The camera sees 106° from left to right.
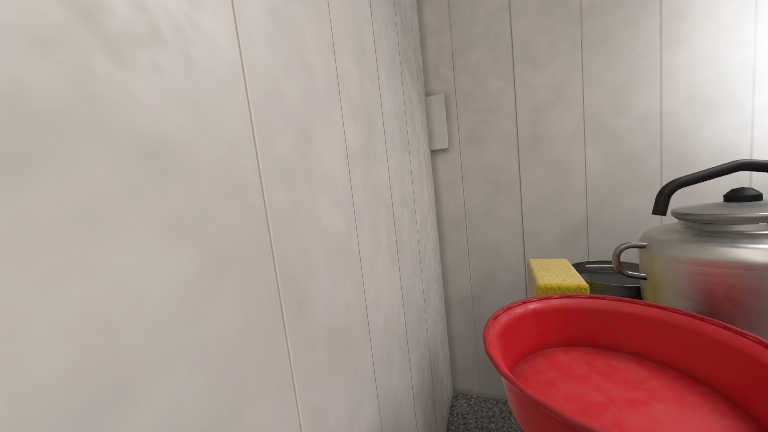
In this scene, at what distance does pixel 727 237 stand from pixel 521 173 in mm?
902

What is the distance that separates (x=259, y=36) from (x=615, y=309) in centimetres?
104.0

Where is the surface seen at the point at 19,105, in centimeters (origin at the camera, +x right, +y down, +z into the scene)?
(-27.8, -8.4, 22.2)

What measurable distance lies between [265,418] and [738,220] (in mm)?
1113

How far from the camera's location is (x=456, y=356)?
1.85 meters

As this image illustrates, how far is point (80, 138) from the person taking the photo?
9.98 inches

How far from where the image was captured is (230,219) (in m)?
0.39

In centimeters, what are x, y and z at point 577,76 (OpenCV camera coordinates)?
(94.3, -68.0, 141.6)

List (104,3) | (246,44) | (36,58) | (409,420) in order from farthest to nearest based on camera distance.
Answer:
(409,420) → (246,44) → (104,3) → (36,58)

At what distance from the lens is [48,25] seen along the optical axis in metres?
0.24

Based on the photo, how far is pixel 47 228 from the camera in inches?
9.11

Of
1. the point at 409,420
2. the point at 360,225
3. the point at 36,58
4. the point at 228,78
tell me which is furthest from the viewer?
the point at 409,420

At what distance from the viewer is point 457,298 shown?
5.864ft

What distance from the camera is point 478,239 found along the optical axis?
1.69 metres

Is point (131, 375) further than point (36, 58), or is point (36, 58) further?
point (131, 375)

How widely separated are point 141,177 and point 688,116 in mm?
1936

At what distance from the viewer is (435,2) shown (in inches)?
62.41

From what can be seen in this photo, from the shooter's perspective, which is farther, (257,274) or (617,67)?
(617,67)

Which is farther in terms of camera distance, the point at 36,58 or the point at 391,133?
the point at 391,133

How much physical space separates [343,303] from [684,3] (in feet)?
6.13

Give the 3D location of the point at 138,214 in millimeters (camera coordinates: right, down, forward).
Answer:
(-246, -2, 291)

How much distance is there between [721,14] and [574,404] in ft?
5.59

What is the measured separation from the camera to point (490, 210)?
164.5 centimetres
